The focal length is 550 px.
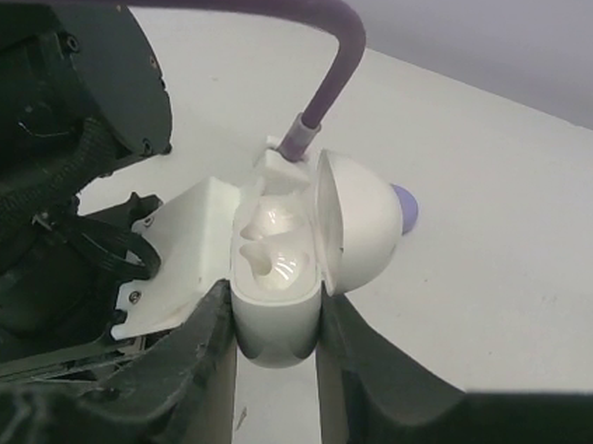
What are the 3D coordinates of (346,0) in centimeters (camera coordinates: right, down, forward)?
(6.2, -27.4, 67.7)

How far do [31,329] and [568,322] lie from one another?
350 mm

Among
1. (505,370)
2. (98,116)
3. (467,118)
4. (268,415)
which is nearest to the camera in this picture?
(98,116)

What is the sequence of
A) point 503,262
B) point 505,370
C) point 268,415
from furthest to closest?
point 503,262 > point 505,370 > point 268,415

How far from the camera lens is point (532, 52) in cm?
58.8

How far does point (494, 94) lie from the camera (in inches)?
24.08

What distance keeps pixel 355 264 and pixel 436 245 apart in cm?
33.9

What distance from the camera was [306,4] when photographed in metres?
0.102

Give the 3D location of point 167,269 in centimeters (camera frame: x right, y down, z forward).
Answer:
(-5.1, 1.9, 21.6)

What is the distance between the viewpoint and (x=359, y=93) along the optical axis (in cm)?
59.3

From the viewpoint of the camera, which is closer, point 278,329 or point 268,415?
point 278,329

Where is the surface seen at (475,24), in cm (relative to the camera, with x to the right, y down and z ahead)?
(19.7, -21.8, 60.5)

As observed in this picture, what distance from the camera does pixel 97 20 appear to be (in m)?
0.150

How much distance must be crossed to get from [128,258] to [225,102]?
36.0 centimetres

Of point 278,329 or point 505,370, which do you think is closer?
point 278,329

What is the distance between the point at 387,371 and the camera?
8.7 centimetres

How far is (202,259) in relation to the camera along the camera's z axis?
202 millimetres

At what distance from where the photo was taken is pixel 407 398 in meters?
0.074

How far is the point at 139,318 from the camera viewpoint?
0.211 meters

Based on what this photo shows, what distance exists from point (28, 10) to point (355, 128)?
0.433 m

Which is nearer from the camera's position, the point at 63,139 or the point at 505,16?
the point at 63,139

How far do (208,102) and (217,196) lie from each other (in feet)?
1.204

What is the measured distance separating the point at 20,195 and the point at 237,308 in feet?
0.283
